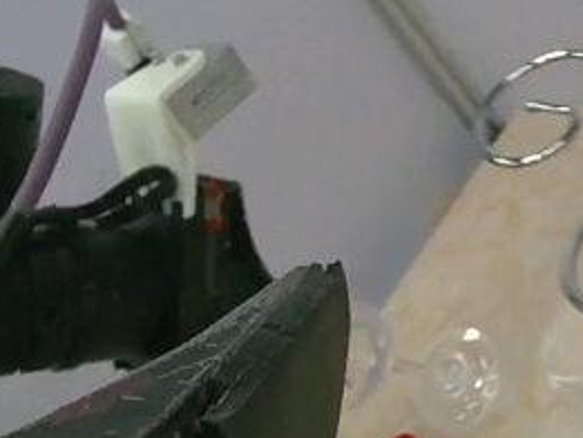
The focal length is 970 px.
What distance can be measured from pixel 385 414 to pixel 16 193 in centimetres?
52.8

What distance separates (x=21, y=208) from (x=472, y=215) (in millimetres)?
659

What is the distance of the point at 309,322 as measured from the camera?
12.6 centimetres

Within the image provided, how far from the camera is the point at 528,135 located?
1.024 m

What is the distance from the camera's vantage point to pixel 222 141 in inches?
37.44

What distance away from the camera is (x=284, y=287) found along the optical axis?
0.133 metres

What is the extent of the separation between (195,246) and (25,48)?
49.0 cm

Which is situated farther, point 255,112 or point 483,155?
point 483,155

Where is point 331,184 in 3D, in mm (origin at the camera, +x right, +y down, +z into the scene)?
(44, -36, 1015)

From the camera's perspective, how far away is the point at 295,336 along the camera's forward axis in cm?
11.9

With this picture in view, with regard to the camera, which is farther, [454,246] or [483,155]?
[483,155]

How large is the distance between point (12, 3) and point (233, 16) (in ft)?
0.645

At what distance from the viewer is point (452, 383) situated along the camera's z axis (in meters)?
0.814

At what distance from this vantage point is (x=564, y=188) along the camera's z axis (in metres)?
0.902

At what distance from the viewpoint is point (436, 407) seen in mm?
806

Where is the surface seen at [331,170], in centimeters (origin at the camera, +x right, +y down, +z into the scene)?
(4.4, -5.0, 101.4)

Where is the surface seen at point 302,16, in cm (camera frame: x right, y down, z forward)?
(1.3, -20.4, 99.3)

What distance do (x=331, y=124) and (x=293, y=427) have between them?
2.960 ft

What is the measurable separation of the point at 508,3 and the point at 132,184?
24.59 inches

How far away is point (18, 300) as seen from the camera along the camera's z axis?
396 millimetres
